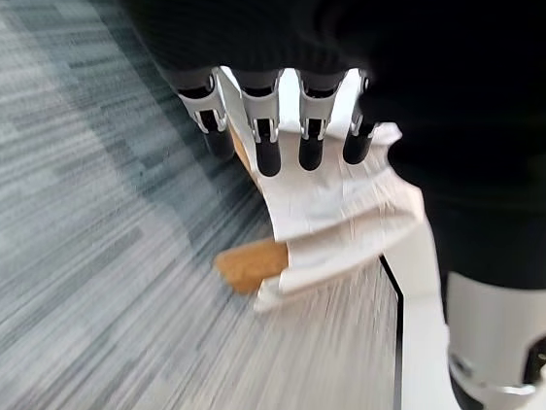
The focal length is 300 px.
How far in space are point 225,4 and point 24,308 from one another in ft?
1.971

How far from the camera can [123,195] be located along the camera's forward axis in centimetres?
66.5

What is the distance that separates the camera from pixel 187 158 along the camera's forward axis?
0.842 meters

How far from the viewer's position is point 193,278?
74.0cm

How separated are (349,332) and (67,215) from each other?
1142 mm

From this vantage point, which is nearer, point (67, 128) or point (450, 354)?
point (450, 354)

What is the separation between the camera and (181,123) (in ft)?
2.833

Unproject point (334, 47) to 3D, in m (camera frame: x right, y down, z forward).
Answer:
(0.013, -0.033, 0.064)

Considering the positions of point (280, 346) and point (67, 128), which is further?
point (280, 346)

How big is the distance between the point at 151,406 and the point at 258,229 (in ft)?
1.839

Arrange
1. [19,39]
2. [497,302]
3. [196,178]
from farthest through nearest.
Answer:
[196,178] > [19,39] > [497,302]

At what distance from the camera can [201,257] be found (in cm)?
77.9

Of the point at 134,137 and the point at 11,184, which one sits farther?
the point at 134,137

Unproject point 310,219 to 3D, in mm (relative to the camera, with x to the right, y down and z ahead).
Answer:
(74, 28, 593)

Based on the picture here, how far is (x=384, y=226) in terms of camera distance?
0.592 m

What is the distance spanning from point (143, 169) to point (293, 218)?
376 mm

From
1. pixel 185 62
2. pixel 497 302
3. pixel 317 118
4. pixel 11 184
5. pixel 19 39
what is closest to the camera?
pixel 497 302

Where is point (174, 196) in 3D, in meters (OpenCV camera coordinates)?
(-0.244, -0.020, 0.769)

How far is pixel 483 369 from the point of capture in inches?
2.56

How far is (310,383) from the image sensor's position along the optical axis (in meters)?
0.982

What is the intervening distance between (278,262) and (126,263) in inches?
12.53

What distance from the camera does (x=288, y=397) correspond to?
0.880 m

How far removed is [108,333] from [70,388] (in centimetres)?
9.5
